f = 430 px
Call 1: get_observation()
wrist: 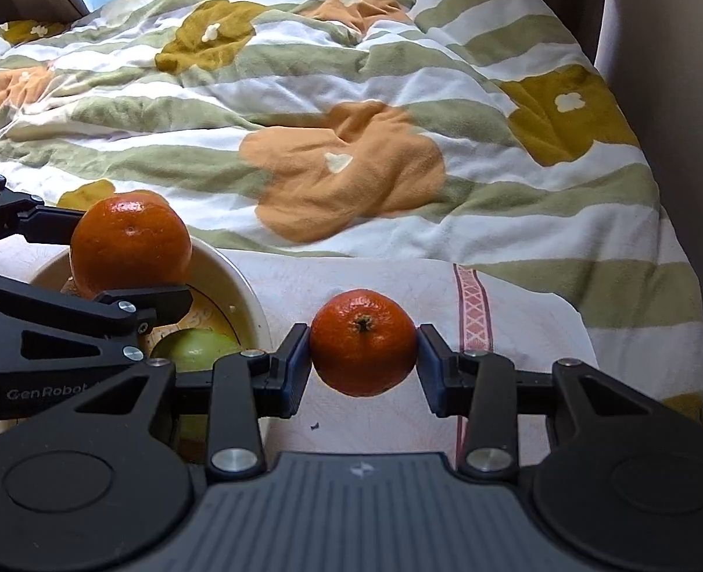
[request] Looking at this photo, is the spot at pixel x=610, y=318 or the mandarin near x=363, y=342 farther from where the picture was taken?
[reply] I think the spot at pixel x=610, y=318.
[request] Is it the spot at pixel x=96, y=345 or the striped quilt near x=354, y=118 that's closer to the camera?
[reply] The spot at pixel x=96, y=345 is in front.
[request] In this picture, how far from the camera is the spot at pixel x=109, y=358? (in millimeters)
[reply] I'd estimate 116 mm.
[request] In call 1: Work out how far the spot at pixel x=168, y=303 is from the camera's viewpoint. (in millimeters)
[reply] Close to 174 mm.
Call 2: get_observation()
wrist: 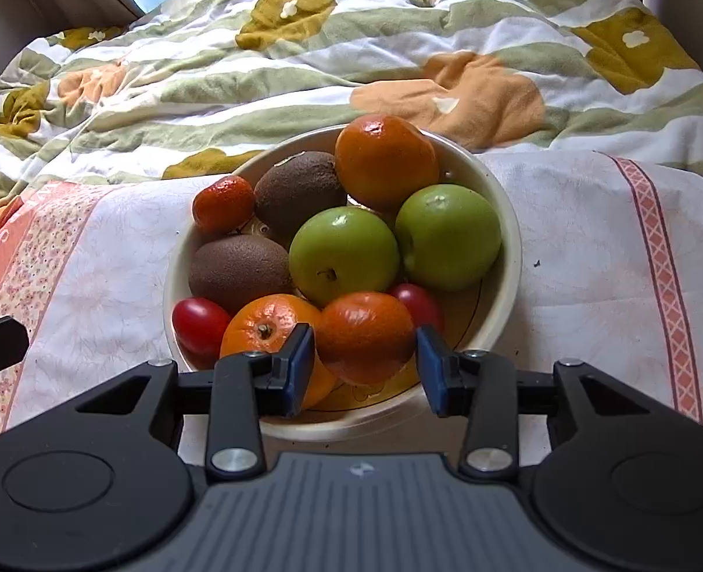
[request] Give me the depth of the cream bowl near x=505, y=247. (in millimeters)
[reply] The camera is 205 mm from the cream bowl near x=505, y=247.
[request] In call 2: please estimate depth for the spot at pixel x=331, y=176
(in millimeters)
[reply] Approximately 247 mm.
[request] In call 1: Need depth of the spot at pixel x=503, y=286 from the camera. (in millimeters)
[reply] It's roughly 275 mm from the lens.
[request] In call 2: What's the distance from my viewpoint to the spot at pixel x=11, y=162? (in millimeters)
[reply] About 820 mm from the camera.
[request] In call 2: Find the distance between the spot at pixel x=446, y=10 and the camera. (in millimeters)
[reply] I'd say 652 mm.
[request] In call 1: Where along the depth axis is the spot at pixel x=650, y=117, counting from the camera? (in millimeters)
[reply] Approximately 751 mm.
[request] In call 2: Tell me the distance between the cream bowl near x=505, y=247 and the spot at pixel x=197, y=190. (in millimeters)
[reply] Roughly 255 mm.
